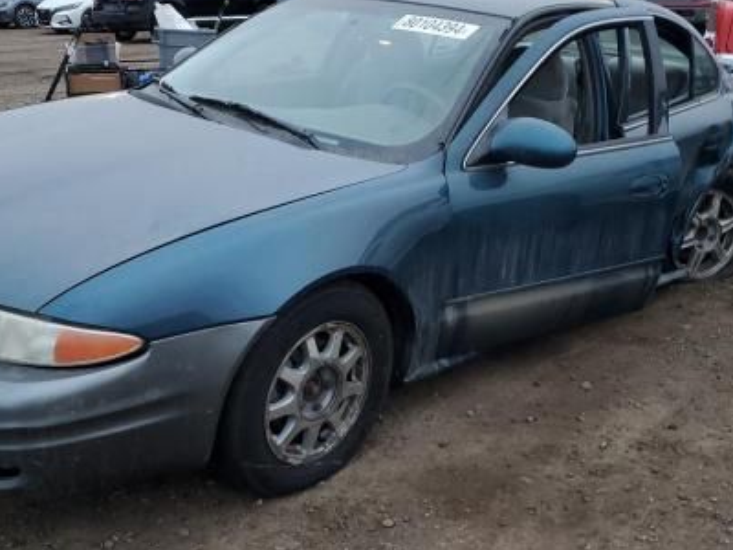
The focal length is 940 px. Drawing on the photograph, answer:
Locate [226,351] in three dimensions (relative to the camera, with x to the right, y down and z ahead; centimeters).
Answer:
(-39, 21, 257)

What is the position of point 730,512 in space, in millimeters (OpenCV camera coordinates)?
(1170, 766, 3121)

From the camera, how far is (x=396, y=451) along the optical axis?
3344mm

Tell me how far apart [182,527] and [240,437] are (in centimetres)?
36

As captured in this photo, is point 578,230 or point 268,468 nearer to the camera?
point 268,468

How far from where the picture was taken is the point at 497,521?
300cm

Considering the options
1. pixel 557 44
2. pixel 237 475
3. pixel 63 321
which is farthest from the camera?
pixel 557 44

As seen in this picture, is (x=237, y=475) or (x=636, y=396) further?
(x=636, y=396)

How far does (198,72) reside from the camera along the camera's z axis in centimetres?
399

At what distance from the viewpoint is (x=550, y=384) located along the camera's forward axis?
3948mm

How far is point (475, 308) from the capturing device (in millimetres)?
3415

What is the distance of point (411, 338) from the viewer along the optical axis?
10.6ft

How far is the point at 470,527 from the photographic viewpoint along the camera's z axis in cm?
296

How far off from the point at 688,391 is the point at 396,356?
4.70 ft

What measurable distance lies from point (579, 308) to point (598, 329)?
730mm

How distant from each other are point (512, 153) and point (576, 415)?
1125 millimetres

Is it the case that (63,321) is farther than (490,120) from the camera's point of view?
No

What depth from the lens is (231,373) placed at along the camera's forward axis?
2617 millimetres

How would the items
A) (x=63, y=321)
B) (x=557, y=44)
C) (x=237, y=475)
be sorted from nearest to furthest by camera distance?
(x=63, y=321) < (x=237, y=475) < (x=557, y=44)

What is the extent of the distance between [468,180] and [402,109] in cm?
39

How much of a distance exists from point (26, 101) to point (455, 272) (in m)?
8.49

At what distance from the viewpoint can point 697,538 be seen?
2.98 meters

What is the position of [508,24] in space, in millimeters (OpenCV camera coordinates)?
(534, -944, 3572)
